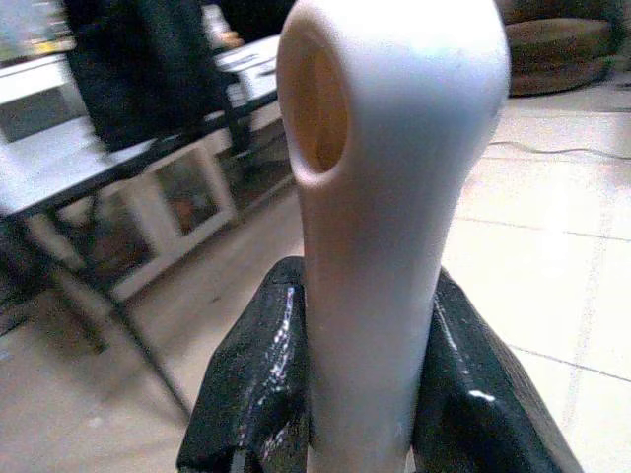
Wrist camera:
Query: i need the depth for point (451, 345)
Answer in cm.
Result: 6.2
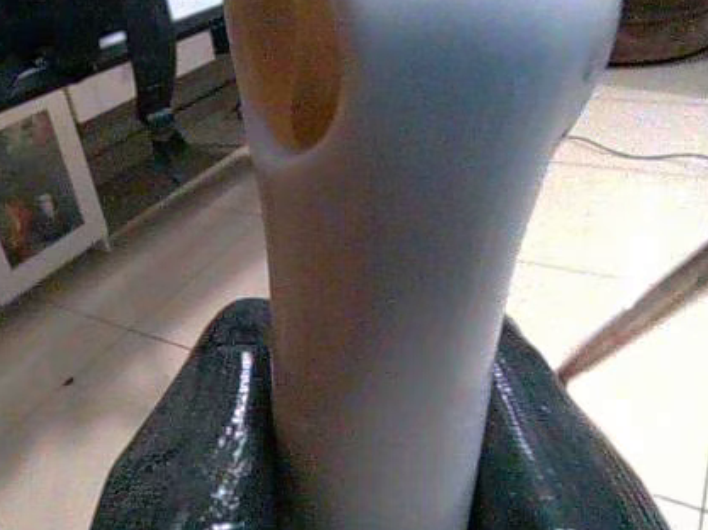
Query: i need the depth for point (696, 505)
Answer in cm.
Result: 93.8
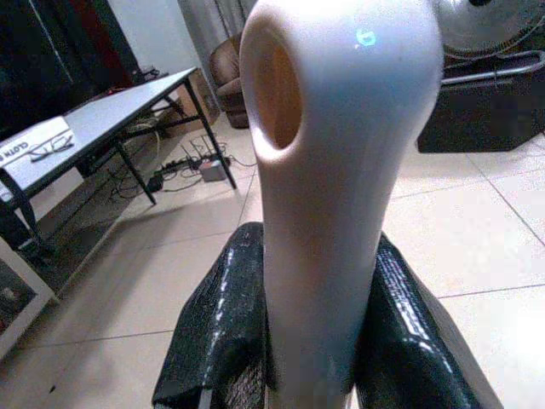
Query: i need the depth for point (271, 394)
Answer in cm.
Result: 7.8
